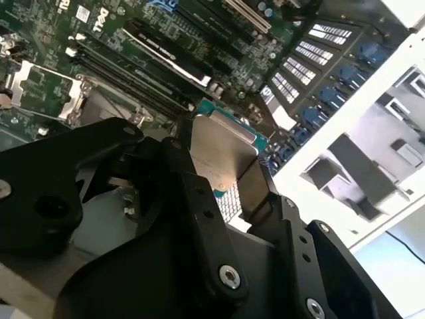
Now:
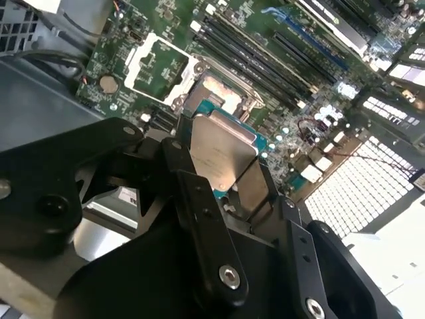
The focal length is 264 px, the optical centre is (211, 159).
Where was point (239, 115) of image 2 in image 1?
hidden
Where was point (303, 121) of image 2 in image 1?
hidden
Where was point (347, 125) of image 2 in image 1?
hidden
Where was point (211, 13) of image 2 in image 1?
[83, 41]
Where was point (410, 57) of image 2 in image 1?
[273, 80]
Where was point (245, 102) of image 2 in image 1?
[134, 116]
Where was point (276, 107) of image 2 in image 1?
[165, 121]
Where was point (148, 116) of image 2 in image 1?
[44, 130]
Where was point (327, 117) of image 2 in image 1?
hidden
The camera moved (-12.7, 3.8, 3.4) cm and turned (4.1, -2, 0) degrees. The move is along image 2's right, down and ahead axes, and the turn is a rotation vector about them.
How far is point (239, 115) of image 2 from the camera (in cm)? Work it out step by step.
In image 1: hidden, so can't triangulate
Estimated depth ≈ 32.1 cm
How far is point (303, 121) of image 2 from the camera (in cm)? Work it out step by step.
In image 1: hidden, so can't triangulate
Estimated depth ≈ 32.5 cm
